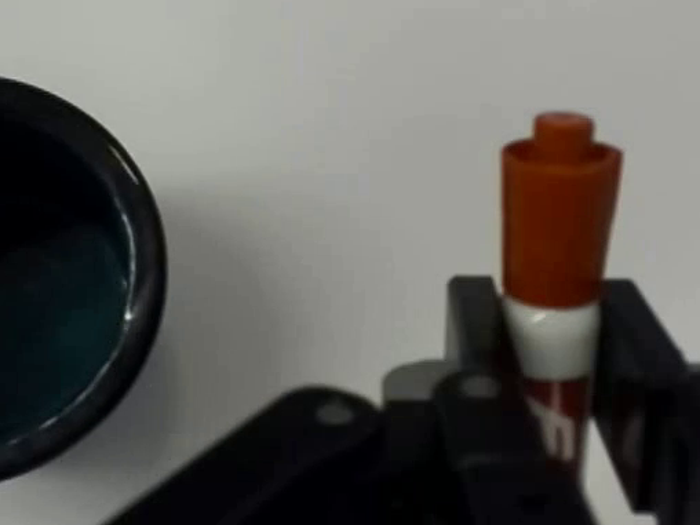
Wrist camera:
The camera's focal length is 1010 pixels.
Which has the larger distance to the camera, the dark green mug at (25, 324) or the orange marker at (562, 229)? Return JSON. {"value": "dark green mug"}
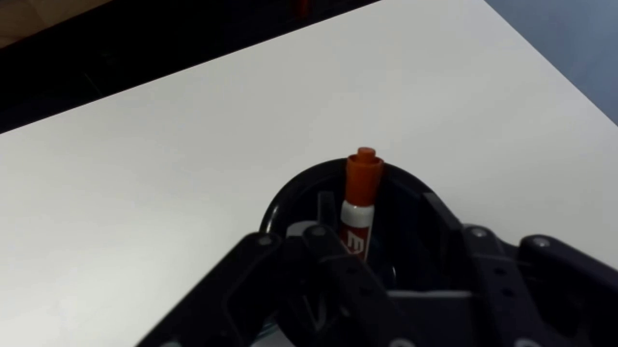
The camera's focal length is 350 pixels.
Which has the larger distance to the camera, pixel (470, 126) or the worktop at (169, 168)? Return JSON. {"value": "pixel (470, 126)"}
